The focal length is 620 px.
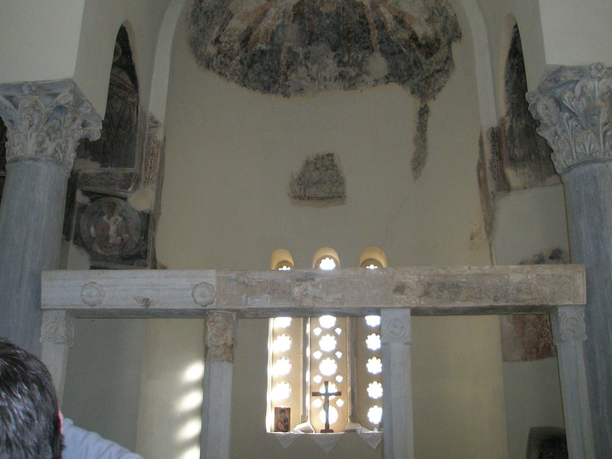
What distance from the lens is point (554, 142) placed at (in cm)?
738

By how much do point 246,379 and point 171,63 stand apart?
5.78 m

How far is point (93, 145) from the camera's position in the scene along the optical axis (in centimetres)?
992

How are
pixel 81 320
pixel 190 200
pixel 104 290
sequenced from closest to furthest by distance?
1. pixel 104 290
2. pixel 81 320
3. pixel 190 200

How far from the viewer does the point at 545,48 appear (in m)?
7.30

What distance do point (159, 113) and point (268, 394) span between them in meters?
5.33

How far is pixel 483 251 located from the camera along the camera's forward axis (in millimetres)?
10180

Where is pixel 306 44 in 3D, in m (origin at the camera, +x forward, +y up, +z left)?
(12.45, 3.70, -0.02)

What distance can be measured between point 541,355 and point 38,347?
21.9ft

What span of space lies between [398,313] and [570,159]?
2677 mm

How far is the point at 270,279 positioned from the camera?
7.18 m

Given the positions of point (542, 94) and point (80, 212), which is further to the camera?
point (80, 212)

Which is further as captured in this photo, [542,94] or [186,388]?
[186,388]

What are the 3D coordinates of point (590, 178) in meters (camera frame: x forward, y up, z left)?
(6.96, 0.58, -3.20)

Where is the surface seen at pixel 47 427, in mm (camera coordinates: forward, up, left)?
(1345, -426, 556)

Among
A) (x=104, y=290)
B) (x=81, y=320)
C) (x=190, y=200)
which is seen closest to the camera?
(x=104, y=290)

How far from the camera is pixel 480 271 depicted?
702 centimetres

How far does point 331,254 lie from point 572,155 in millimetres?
5911

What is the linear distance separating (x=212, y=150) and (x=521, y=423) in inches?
280

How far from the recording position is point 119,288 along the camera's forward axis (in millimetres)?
7208

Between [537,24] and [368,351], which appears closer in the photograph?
[537,24]

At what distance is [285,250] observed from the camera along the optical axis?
12.1 meters

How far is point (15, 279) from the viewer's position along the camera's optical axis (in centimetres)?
697
